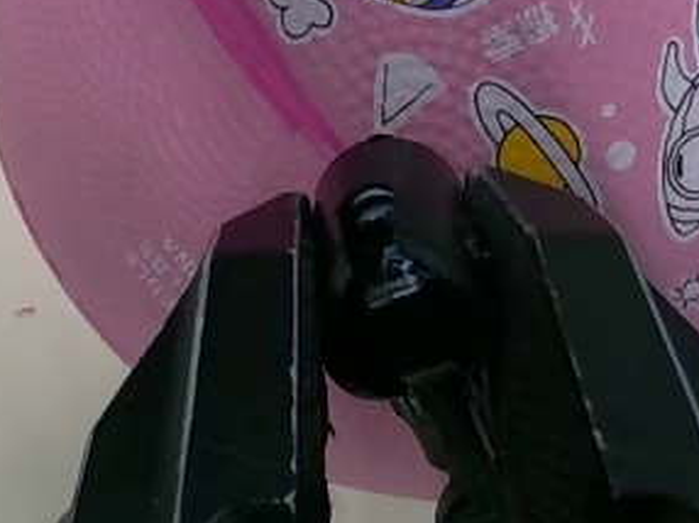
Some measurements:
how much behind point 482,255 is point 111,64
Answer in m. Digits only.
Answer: 0.026
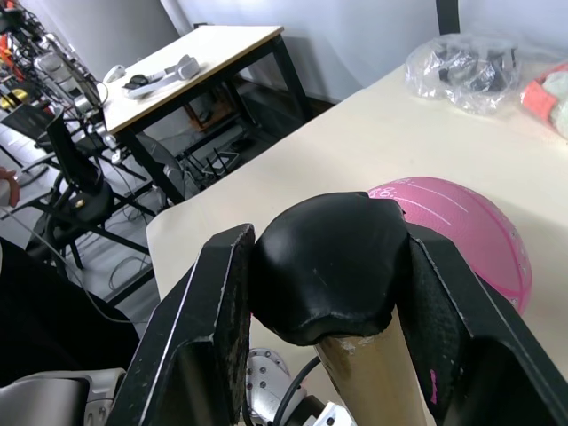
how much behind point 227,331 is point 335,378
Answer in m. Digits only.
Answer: 0.037
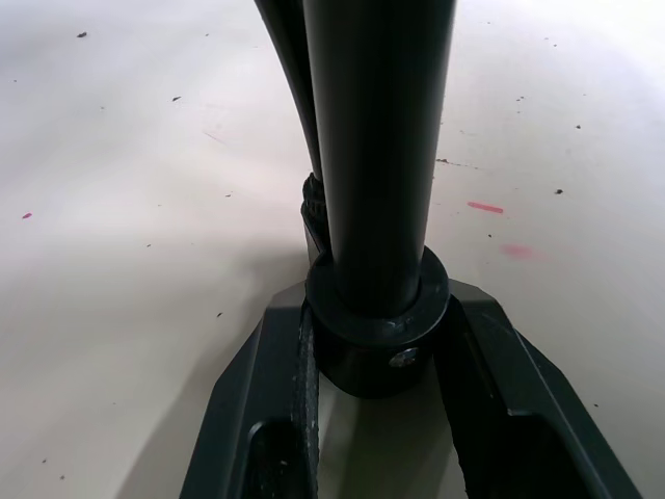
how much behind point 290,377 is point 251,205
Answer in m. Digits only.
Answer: 0.063
